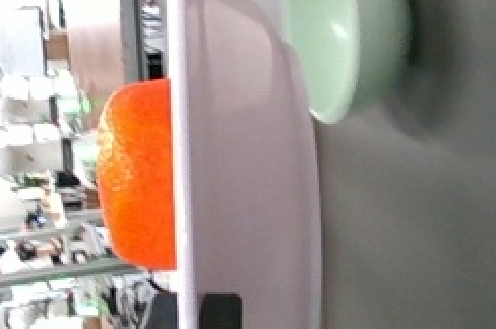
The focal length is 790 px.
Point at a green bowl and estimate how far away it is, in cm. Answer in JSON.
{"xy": [322, 11], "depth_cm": 59.1}
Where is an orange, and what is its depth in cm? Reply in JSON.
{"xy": [133, 167], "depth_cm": 21.5}
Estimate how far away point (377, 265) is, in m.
0.614
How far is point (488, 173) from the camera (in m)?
0.454
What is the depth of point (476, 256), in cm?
47.4
